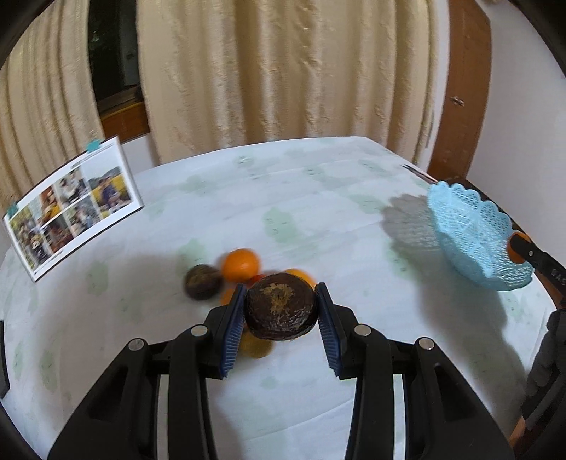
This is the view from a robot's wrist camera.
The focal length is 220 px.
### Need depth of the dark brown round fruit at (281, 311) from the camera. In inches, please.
about 3.8 in

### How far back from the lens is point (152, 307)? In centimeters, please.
about 19.9 cm

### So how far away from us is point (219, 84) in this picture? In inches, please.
about 17.9 in

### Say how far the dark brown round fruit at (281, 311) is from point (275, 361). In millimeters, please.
about 101 mm

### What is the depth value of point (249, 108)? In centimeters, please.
about 61.6 cm

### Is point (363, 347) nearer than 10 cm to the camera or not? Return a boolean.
true

